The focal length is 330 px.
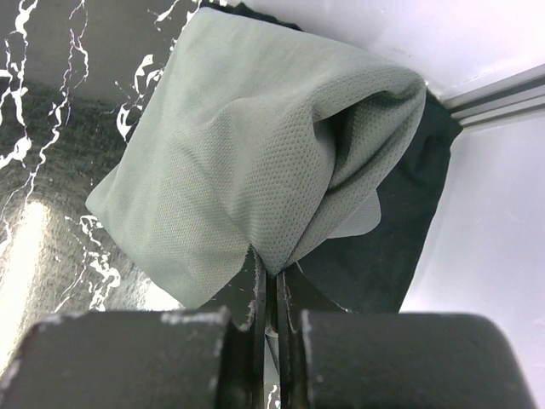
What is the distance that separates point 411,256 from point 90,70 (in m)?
0.344

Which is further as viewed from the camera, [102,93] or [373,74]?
[102,93]

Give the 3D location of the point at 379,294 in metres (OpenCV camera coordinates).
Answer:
(0.101, 0.084, 0.325)

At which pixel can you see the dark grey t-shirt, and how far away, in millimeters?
[238,162], 124 millimeters

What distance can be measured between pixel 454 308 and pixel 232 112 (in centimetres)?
28.0

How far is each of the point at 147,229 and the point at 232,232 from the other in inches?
2.15

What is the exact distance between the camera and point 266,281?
0.342ft

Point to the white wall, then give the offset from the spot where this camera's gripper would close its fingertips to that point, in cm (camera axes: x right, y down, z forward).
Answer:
[477,213], offset (19.0, -1.4, 15.9)

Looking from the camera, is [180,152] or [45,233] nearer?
[180,152]

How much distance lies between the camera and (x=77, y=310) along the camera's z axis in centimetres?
30.5

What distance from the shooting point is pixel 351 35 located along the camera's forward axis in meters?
0.306

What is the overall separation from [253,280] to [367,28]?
274 millimetres

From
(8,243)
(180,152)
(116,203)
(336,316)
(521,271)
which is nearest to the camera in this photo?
(336,316)

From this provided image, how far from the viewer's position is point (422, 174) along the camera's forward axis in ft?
1.055

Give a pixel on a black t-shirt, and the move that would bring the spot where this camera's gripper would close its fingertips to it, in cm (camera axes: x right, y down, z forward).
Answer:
(400, 213), offset (12.4, -1.4, 17.8)

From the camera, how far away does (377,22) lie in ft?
0.906

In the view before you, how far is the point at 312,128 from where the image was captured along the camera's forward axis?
10.8 cm

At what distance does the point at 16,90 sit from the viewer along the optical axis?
11.27 inches

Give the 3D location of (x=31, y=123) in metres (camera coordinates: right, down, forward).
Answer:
(-0.215, -0.075, 0.290)

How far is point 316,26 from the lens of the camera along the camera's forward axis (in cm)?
30.9
